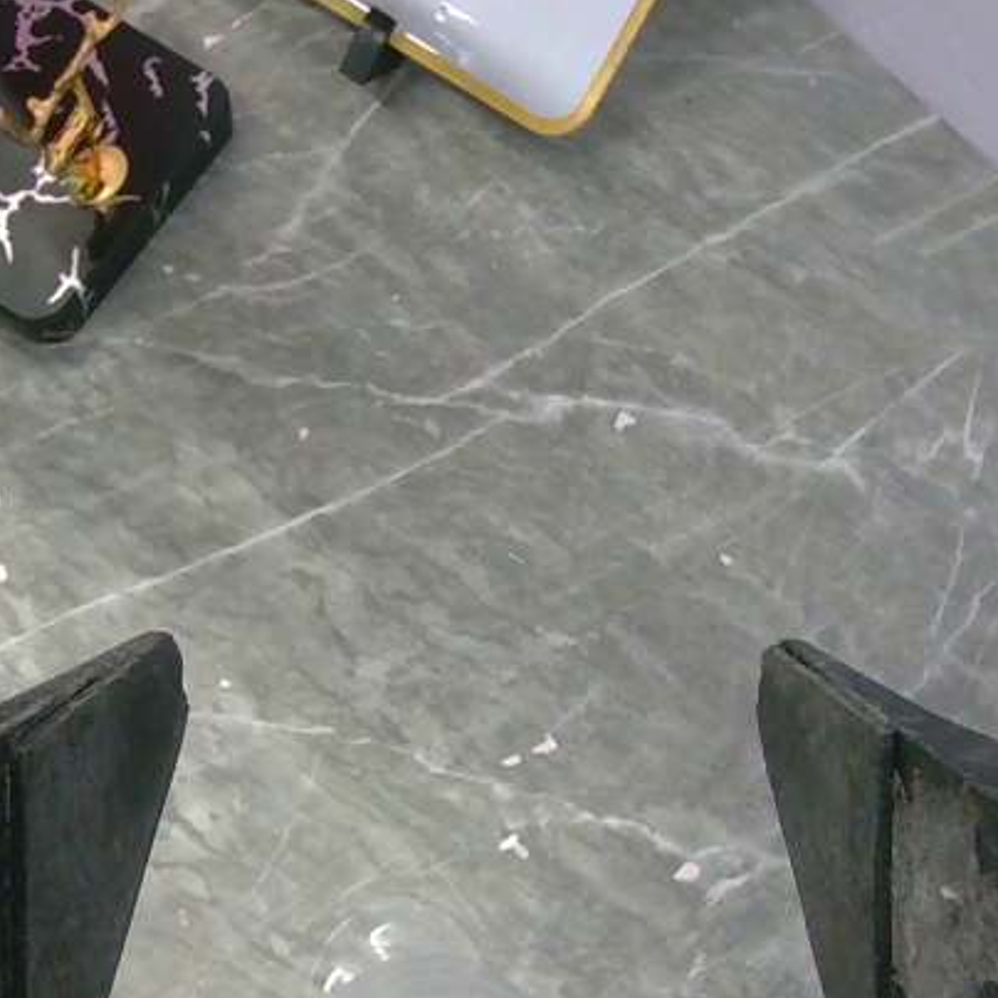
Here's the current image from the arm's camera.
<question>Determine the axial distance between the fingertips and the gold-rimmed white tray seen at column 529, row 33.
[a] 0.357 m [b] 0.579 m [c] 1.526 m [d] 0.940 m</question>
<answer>[a] 0.357 m</answer>
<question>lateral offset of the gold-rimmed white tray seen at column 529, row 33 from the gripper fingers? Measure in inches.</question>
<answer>Right: 0.5 in</answer>
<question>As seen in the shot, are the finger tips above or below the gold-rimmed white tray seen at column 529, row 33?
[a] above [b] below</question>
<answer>[b] below</answer>
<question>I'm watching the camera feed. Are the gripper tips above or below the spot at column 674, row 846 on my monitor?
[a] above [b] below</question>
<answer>[a] above</answer>
